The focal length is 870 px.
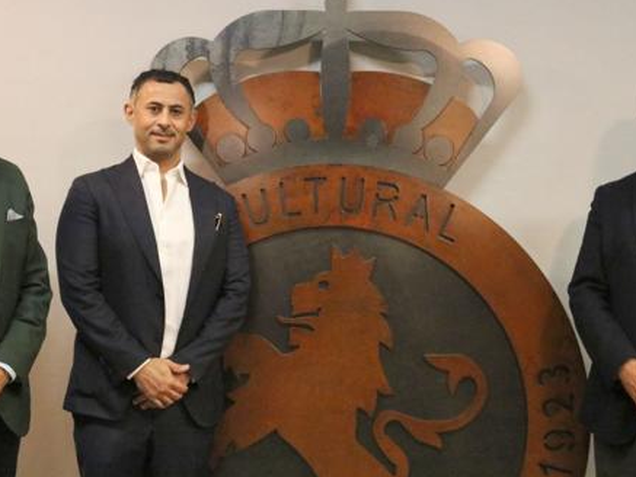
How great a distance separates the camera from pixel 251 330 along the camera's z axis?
2.62m

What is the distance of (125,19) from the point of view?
2.71 m

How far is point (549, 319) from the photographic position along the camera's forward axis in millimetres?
2655

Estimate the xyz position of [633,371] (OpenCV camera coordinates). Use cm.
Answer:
(76, 32, 215)

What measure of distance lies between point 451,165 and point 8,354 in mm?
1393

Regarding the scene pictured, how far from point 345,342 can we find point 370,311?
118 mm

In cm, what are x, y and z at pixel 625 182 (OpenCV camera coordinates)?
(82, -15, 237)

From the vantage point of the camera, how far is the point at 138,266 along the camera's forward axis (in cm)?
221

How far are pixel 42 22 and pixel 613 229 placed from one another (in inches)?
71.0

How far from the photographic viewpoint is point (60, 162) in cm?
273

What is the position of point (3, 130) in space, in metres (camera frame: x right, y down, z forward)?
(-0.99, -0.34, 2.72)

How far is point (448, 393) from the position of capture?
8.71 ft

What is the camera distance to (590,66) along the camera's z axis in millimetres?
2770

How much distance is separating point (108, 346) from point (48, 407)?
790 millimetres

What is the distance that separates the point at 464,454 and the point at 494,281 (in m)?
0.53

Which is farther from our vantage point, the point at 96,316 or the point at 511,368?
the point at 511,368

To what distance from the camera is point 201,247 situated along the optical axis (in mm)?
2266

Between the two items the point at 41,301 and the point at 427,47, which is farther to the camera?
the point at 427,47

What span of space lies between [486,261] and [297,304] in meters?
0.58

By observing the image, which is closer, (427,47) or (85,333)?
(85,333)

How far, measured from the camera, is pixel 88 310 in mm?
2154
